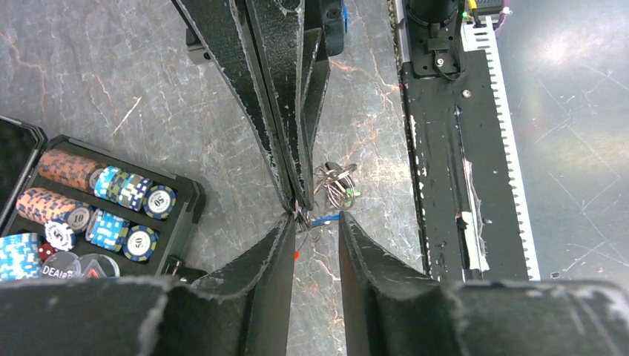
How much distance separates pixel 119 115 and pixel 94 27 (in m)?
0.16

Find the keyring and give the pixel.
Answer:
[337, 186]

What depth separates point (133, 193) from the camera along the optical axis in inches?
14.34

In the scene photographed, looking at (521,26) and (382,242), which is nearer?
(382,242)

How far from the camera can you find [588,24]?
0.43 m

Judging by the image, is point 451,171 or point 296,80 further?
point 451,171

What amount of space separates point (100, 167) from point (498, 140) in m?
0.50

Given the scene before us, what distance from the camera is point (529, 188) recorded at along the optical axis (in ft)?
1.30

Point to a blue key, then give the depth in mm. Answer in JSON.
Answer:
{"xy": [324, 219], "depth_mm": 410}

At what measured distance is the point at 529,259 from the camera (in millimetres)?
381

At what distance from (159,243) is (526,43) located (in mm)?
534

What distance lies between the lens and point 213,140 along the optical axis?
44.1cm

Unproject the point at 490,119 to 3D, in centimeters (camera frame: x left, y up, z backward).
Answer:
(-22.3, 7.8, -41.5)

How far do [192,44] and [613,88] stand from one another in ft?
1.68

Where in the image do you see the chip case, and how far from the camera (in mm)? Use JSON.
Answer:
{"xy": [192, 204], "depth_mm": 380}

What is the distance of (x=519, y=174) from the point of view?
0.40m

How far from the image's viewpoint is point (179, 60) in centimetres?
46.8

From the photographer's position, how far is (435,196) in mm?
405

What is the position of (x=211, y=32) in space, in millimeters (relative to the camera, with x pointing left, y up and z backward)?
(36, 48, -105)

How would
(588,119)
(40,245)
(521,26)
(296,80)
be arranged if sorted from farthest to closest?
(521,26), (588,119), (40,245), (296,80)

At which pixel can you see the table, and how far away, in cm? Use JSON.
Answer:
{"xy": [148, 89], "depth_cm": 46.3}
